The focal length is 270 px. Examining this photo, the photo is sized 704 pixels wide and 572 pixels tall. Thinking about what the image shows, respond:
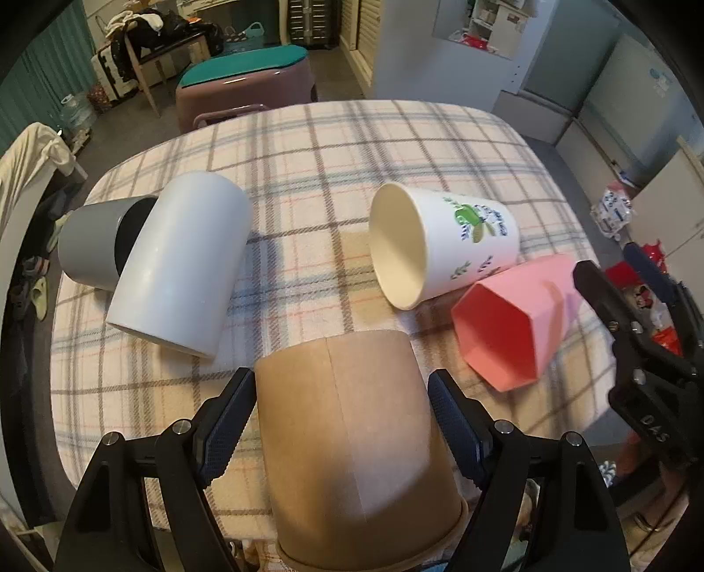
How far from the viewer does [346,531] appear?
0.06 meters

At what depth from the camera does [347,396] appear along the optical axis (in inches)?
3.25

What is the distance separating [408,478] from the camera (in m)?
0.07

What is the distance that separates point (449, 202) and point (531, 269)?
6.5cm

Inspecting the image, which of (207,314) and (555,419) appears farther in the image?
(555,419)

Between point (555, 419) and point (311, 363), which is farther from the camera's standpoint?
point (555, 419)

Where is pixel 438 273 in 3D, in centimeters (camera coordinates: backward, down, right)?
(-12.3, -1.4, 4.6)

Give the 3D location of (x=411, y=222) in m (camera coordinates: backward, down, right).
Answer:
(-0.126, -0.039, 0.034)

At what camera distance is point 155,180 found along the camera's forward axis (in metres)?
0.21

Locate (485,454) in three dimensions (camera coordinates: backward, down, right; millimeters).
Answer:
(-61, 44, 42)

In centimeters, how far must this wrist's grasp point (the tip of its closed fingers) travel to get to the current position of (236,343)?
7.6

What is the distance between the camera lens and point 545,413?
14.7 cm

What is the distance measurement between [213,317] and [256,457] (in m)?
0.09

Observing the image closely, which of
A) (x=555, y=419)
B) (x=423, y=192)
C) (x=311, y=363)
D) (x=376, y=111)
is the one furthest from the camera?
(x=376, y=111)

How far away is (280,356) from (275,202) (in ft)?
0.48

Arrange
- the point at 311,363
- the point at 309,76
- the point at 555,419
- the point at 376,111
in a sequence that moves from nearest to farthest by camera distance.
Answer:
the point at 311,363
the point at 555,419
the point at 376,111
the point at 309,76

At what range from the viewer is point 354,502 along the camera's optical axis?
0.07 m

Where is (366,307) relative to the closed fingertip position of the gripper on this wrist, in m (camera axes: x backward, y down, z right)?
(-0.043, -0.031, 0.016)

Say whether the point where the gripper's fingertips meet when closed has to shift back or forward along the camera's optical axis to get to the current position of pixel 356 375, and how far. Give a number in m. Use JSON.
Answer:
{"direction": "back", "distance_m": 0.045}

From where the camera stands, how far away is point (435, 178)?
0.702 feet

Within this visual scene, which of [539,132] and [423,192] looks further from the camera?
[539,132]

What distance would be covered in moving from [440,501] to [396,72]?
1.21m

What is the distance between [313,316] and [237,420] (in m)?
0.09

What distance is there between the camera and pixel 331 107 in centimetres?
24.7

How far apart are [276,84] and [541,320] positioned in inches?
23.61

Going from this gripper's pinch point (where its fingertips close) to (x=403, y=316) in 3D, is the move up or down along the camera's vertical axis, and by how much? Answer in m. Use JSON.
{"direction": "up", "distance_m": 0.025}

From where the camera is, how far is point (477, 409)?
0.256 feet
